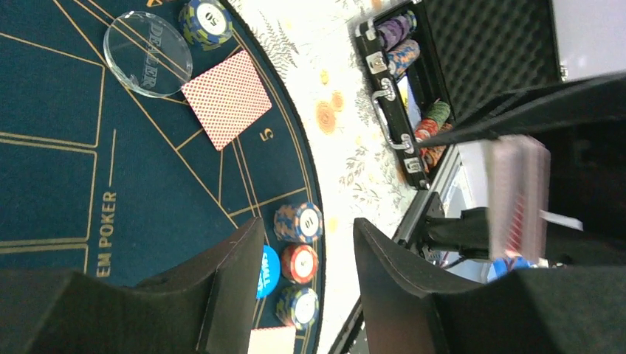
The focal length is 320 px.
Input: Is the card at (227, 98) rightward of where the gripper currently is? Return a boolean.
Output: false
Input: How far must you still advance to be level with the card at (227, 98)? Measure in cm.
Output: 16.8 cm
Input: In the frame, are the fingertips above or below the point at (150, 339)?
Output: above
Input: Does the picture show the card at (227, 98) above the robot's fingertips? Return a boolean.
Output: true
